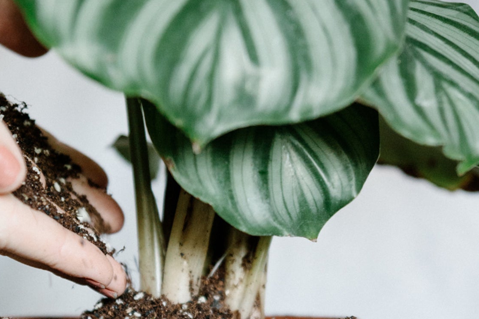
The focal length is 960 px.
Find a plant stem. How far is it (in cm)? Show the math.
Location: (145, 205)
Edge pixels: (132, 97), (156, 296)
Size in pixels = √((156 − 132)² + (296 − 97)²) = 200 px
Actual size ≈ 8.2 cm
Distance = focal length × actual size / size in pixels = 960 × 8.2 / 200 = 39.4 cm
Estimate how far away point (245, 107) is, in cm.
26.3
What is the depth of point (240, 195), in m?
0.32
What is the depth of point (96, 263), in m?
0.34
